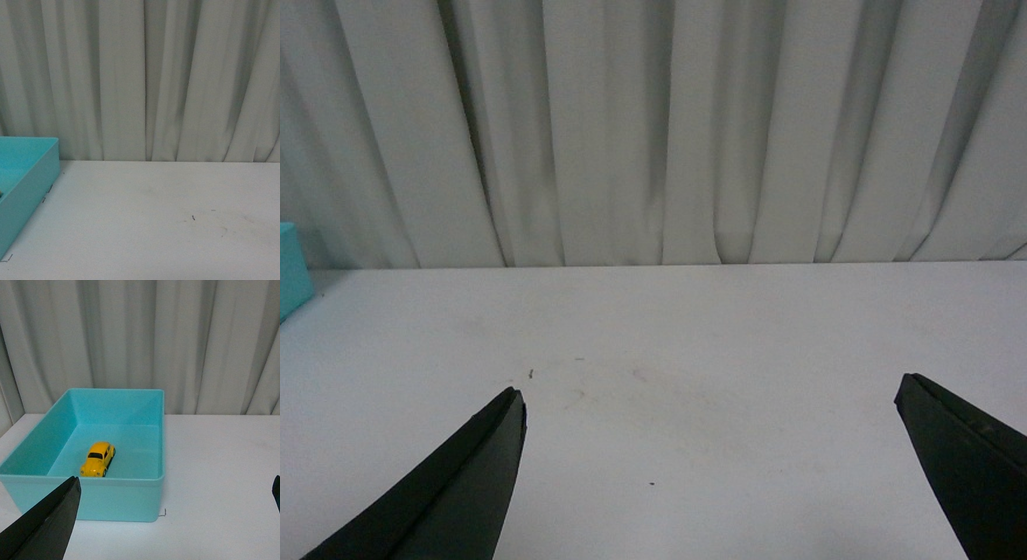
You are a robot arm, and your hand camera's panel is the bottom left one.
the toy at pixel x=98, y=458 lateral side: Left.
the toy at pixel x=98, y=458 distance along gripper axis: 280 millimetres.
